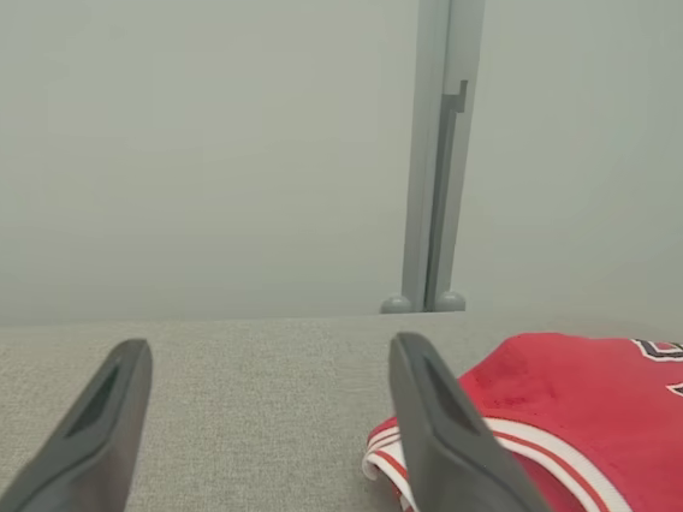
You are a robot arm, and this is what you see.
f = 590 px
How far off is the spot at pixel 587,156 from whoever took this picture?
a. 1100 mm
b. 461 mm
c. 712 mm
c. 712 mm

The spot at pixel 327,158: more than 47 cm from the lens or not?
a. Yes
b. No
a. Yes

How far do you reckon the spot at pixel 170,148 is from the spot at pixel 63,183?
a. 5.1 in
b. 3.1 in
a. 5.1 in

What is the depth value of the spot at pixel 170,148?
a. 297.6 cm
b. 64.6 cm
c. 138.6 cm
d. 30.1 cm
b. 64.6 cm

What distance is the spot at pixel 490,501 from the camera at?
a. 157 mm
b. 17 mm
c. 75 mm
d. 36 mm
c. 75 mm

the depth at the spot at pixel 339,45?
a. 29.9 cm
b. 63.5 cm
b. 63.5 cm

